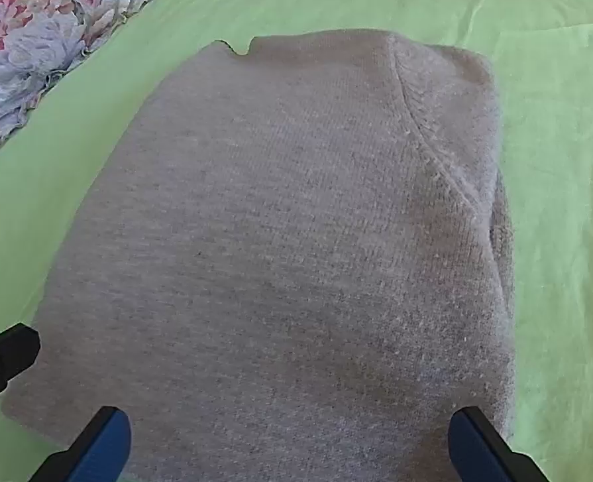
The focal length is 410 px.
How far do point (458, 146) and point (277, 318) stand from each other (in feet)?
0.354

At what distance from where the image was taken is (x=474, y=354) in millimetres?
121

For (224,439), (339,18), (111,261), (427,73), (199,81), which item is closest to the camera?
(224,439)

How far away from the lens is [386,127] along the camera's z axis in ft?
0.585

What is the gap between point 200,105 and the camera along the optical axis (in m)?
0.209

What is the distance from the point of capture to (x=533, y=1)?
297 mm

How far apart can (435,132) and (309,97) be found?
65 mm

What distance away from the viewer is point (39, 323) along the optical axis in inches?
6.83

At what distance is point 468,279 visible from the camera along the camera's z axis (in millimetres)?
131

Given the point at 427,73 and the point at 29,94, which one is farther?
the point at 29,94

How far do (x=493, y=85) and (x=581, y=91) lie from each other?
0.128 metres

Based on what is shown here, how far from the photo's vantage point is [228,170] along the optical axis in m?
0.177

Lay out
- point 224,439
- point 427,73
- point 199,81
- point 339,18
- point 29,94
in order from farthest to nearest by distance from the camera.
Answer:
point 29,94 → point 339,18 → point 199,81 → point 427,73 → point 224,439

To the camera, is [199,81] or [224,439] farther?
[199,81]

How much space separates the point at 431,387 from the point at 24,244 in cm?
32.9

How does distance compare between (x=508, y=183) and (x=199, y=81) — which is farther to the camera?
(x=199, y=81)

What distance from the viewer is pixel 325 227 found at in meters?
0.156

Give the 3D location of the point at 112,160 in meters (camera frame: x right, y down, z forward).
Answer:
(-0.100, -0.047, 0.206)

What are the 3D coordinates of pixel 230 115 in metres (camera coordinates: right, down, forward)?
(-0.032, -0.063, 0.195)

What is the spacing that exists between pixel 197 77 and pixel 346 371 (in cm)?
20.4

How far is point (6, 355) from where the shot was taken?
0.399 feet

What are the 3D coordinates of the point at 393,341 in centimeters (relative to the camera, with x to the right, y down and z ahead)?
(3.3, 3.3, 13.2)

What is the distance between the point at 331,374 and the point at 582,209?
0.177 m
